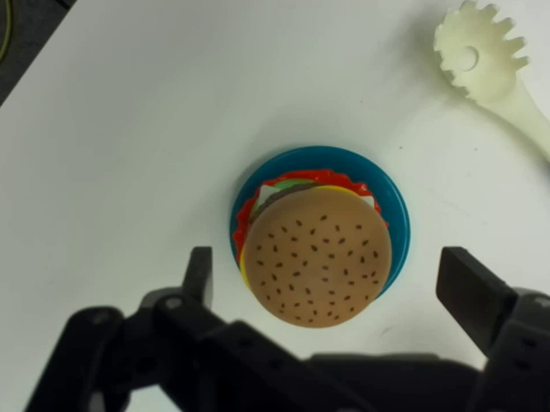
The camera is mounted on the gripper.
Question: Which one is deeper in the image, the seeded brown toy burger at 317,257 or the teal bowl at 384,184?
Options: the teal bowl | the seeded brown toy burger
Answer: the teal bowl

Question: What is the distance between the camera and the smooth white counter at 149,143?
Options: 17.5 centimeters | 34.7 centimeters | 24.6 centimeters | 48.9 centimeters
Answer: 24.6 centimeters

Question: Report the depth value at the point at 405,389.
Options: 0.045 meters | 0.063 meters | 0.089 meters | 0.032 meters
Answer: 0.089 meters

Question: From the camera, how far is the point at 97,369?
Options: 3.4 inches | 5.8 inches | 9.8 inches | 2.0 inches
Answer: 3.4 inches

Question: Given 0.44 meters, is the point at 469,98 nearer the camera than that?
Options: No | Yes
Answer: Yes

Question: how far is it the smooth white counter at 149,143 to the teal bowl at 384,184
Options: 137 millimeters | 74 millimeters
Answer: 137 millimeters

